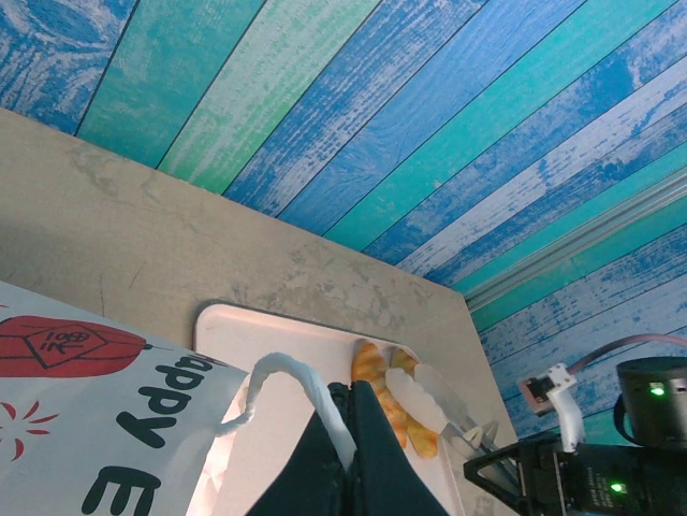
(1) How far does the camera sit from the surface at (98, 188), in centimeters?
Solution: Approx. 45.1 cm.
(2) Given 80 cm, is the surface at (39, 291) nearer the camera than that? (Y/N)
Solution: Y.
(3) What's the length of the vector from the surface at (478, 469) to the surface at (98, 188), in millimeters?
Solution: Approx. 493 mm.
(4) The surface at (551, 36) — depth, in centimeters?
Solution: Approx. 50.4 cm.
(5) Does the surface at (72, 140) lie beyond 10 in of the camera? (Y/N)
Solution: Y.
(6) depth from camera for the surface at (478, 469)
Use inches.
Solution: Approx. 16.3 in.
